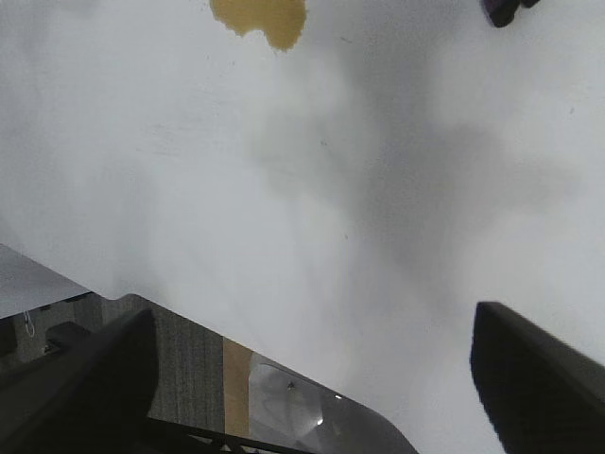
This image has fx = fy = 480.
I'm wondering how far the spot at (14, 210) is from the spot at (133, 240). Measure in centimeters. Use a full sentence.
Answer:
In the real scene, the spot at (133, 240) and the spot at (14, 210) are separated by 25.7 centimeters, point to point.
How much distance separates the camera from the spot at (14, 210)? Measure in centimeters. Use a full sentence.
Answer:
Relative to the camera, the spot at (14, 210) sits at a depth of 64.4 centimeters.
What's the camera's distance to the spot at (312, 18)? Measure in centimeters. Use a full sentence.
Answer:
The distance from the camera to the spot at (312, 18) is 33.7 centimeters.
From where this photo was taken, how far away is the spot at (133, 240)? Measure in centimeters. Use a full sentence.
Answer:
The spot at (133, 240) sits 49.6 centimeters from the camera.
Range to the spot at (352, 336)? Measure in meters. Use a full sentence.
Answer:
The depth of the spot at (352, 336) is 0.351 meters.
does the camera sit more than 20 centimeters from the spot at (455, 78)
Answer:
Yes.
